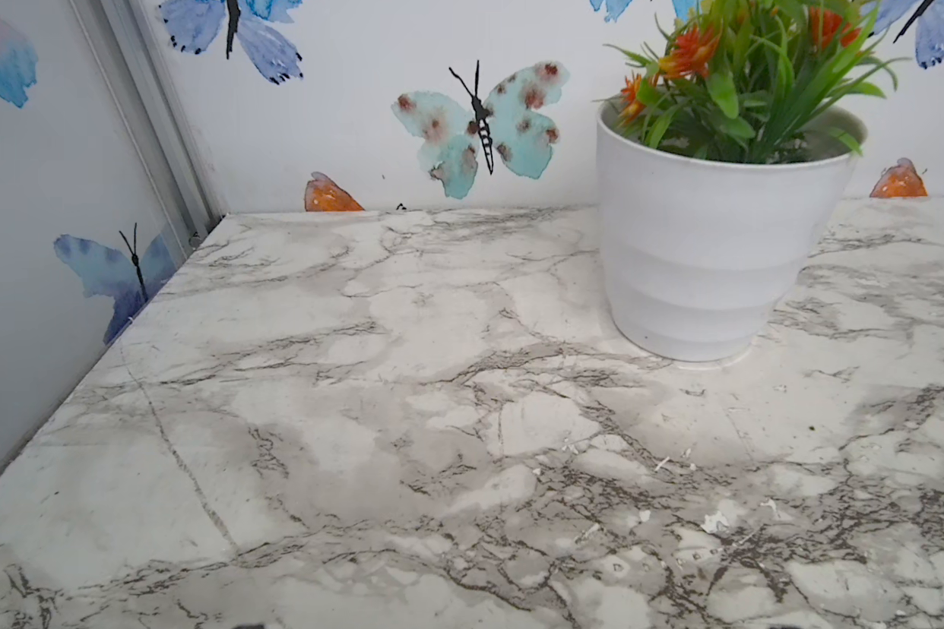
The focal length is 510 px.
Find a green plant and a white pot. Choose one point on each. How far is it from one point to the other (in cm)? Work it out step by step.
Green plant: pixel (768, 55), depth ≈ 19.9 cm
White pot: pixel (711, 229), depth ≈ 23.2 cm
Offset in the image plane ≈ 5.6 cm
Depth offset = 23.2 − 19.9 = 3.3 cm
Total distance = √(offset in the image plane² + depth offset²) = √(5.6² + 3.3²) = 6.5 cm
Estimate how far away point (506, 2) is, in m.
0.403
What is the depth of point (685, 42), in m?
0.224
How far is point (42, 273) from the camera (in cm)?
34.7
